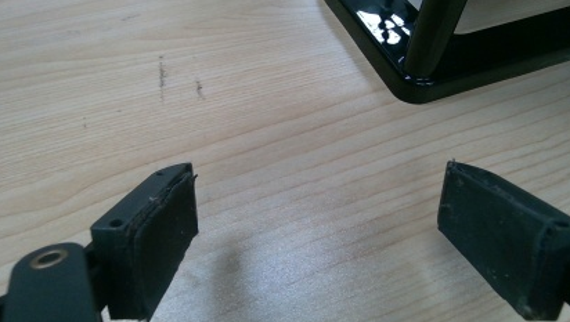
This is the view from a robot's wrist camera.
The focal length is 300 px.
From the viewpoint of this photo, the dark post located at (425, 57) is 0.14 meters away.
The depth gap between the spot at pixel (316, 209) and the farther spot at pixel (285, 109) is 0.03 meters.
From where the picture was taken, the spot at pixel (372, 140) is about 0.14 meters away.
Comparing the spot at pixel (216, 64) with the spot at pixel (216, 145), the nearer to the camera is the spot at pixel (216, 145).
